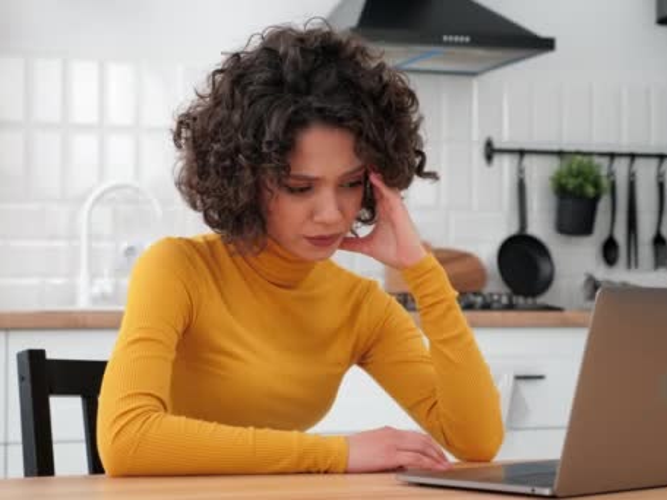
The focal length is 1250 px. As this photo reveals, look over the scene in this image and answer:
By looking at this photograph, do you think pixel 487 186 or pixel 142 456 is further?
pixel 487 186

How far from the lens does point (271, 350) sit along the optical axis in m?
1.81

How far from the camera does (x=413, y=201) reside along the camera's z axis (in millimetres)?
4059

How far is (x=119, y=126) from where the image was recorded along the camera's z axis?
3793mm

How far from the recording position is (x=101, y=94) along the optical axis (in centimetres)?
377

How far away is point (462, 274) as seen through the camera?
13.0 feet

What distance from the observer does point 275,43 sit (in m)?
1.77

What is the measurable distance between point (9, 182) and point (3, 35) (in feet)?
1.42

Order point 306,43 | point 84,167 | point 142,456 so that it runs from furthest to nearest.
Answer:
point 84,167 → point 306,43 → point 142,456

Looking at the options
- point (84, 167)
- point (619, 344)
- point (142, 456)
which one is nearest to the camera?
point (619, 344)

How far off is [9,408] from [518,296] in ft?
5.69

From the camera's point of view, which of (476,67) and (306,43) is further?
(476,67)

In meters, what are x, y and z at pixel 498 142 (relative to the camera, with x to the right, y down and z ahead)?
(0.54, -0.36, 4.15)

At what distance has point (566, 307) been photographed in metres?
4.18

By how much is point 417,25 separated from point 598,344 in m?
2.58

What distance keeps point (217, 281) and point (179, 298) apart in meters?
0.13

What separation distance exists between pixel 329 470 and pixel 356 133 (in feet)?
1.61

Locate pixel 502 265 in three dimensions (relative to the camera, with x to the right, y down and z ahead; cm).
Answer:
(55, 5, 410)

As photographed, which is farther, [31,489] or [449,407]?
[449,407]

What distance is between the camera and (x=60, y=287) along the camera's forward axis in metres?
3.72

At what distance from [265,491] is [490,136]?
2.97m

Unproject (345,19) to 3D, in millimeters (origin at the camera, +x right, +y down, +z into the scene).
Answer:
(37, -688, 3737)

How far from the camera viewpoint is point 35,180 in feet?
12.2
